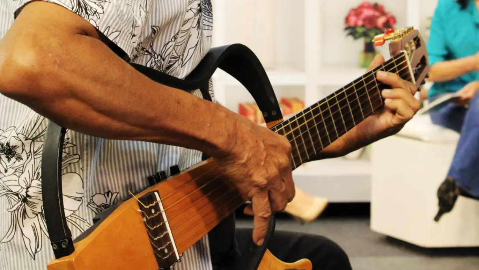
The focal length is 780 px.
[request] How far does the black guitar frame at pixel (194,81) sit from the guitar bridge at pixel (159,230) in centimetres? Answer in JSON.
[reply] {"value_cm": 21.9}
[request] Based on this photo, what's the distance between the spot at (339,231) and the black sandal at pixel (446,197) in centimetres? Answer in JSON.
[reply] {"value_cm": 59.6}
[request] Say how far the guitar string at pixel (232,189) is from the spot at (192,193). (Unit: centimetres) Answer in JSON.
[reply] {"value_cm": 7.4}
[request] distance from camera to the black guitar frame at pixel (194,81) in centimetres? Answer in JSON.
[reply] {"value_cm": 110.4}
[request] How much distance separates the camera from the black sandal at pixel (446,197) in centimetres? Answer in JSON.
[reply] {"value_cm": 253.9}
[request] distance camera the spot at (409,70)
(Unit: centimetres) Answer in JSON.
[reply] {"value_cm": 144.4}
